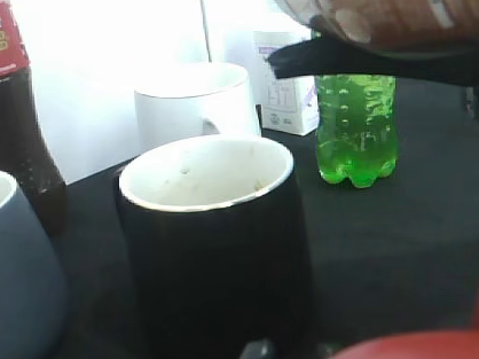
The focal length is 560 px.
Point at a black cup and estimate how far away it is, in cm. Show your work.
Position in the image: (214, 252)
Opposite edges: (132, 264), (305, 234)
Size in the image = √((305 - 132)² + (264 - 234)²) = 176 px
Physical size ≈ 7.8 cm
Distance from the camera = focal length · physical size / size in the image = 560 · 7.8 / 176 = 24.8 cm
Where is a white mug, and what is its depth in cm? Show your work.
Position in the image: (195, 96)
Opposite edges: (135, 111), (252, 94)
Size in the image = √((252 - 135)² + (111 - 94)²) = 118 px
Physical size ≈ 8.0 cm
Distance from the camera = focal length · physical size / size in the image = 560 · 8.0 / 118 = 38.0 cm
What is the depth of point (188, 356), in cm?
25.0
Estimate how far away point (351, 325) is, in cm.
27.5
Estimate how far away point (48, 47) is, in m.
0.419
